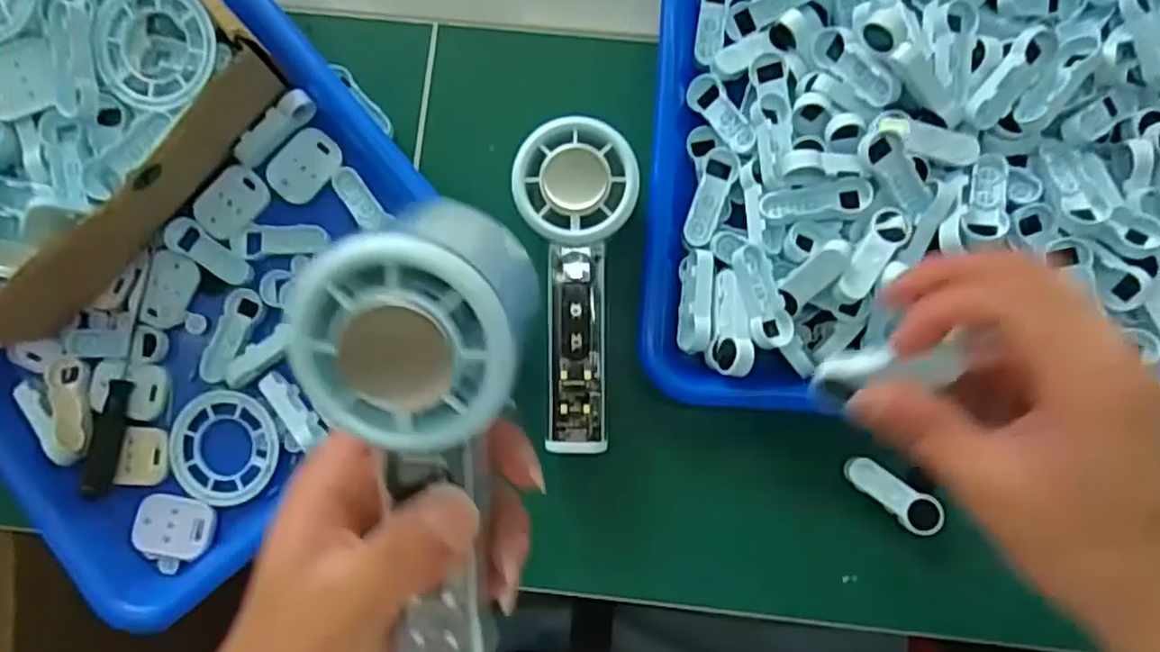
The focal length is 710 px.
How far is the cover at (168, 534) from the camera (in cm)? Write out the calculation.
Endpoints: (130, 534), (215, 534)
True size ≈ 4.4 cm
Size in pixels = 215 - 130 = 85 px
Distance from the camera = focal length · true size / size in pixels = 710 · 4.4 / 85 = 36.8 cm
